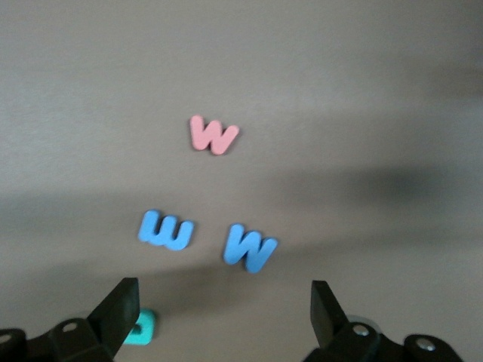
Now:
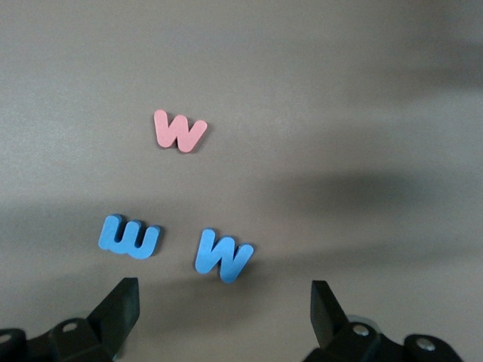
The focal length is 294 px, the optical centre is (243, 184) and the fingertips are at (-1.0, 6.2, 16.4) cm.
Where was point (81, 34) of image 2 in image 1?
[124, 44]
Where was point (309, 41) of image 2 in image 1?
[332, 53]
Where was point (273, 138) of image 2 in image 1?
[296, 142]
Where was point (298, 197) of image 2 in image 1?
[319, 196]
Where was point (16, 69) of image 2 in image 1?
[67, 77]
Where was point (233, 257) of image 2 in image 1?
[258, 249]
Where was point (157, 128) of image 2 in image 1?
[193, 132]
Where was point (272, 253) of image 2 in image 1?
[294, 246]
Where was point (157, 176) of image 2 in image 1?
[191, 176]
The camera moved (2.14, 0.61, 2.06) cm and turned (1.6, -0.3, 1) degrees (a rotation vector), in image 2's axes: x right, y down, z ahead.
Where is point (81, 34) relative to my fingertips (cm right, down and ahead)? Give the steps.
Same point in image 1: (124, 44)
Lens distortion: small
Without the rotation = (124, 44) rotated by (-1.6, 0.3, -1) degrees = (125, 56)
Parallax in x = 125 - 81 = 44 px
Pixels from centre = 125 - 243 = -118 px
Depth = (focal length * move right - pixels from centre * move ahead) / parallax = (294 * 2.14 - (-118) * 2.06) / 44 = (629.16 - (-243.08)) / 44 = 872.24 / 44 = 19.8 cm
Right of the camera ≈ -11.1 cm
Down from the camera ≈ -10.2 cm
From the fingertips = (right, down, depth) - fingertips = (-11.1, -10.2, 19.8) - (-1.0, 6.2, 16.4) = (-10.1, -16.4, 3.4) cm
Between the fingers? no
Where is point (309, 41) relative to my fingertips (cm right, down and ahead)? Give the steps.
Same point in image 1: (332, 53)
Lens distortion: small
Without the rotation = (332, 53) rotated by (-1.6, 0.3, -1) degrees = (330, 61)
Parallax in x = 330 - 309 = 21 px
Pixels from centre = 330 - 243 = 87 px
Depth = (focal length * move right - pixels from centre * move ahead) / parallax = (294 * 2.14 - 87 * 2.06) / 21 = (629.16 - 179.22) / 21 = 449.94 / 21 = 21.4 cm
Right of the camera = (x - centre x) * depth / focal length = (309 - 243) * 21.4 / 294 = 4.8 cm
Down from the camera = (y - centre y) * depth / focal length = (41 - 184) * 21.4 / 294 = -10.4 cm
From the fingertips = (right, down, depth) - fingertips = (4.8, -10.4, 21.4) - (-1.0, 6.2, 16.4) = (5.8, -16.6, 5.0) cm
Between the fingers? no
